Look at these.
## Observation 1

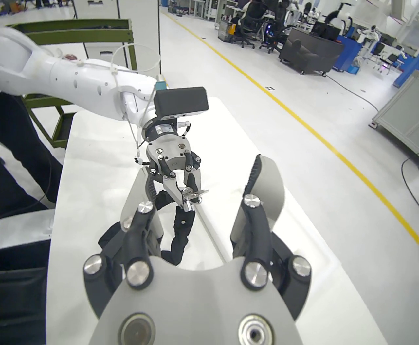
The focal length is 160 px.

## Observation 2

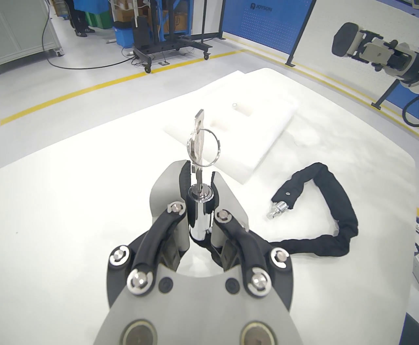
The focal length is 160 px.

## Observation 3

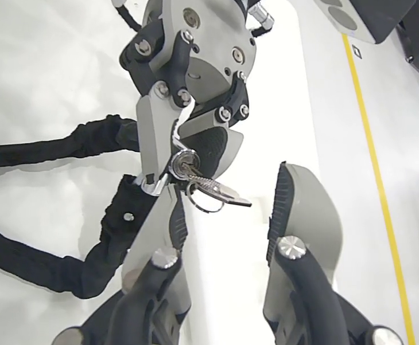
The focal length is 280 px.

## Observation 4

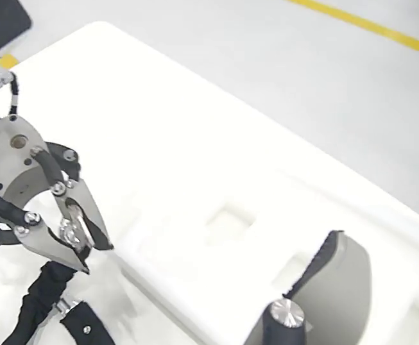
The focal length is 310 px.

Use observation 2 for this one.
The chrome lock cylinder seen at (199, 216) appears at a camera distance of 4.2 inches.
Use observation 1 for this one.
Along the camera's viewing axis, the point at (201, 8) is 183.7 inches out.
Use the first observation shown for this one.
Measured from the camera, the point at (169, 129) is 10.4 inches away.
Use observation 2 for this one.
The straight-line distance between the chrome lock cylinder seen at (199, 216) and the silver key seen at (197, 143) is 1.9 inches.
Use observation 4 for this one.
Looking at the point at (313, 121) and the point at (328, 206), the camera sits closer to the point at (328, 206).
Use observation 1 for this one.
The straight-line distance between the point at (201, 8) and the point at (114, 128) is 254.7 inches.
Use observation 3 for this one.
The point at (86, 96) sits 12.8 inches from the camera.
